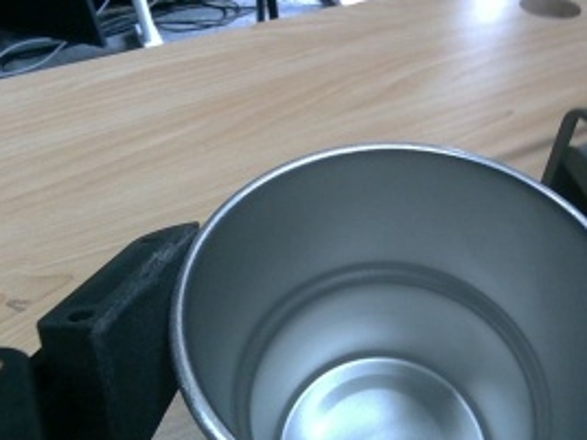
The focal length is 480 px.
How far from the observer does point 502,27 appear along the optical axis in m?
0.355

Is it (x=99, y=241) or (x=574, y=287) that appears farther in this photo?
(x=99, y=241)

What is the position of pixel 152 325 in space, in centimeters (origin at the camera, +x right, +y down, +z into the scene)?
(-2.2, 1.7, 7.7)

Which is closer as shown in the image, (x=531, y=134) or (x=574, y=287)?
(x=574, y=287)

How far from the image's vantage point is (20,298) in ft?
0.667

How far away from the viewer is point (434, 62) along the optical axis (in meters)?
0.320

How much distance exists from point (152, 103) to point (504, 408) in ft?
0.885

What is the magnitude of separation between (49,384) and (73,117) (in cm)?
26.4

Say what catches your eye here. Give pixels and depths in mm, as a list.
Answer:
- empty cup [401, 336]: 118 mm

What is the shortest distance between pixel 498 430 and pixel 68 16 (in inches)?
64.33

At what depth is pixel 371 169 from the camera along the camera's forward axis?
0.094 meters

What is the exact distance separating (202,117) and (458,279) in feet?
0.725

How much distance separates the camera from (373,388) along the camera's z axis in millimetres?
121

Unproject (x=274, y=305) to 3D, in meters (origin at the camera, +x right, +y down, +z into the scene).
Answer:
(-0.004, 0.018, 0.102)

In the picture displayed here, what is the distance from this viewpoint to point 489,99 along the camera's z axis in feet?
0.931

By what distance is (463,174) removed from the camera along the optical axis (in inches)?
3.51

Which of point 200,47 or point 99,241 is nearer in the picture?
point 99,241

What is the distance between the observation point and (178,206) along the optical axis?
23.5 cm
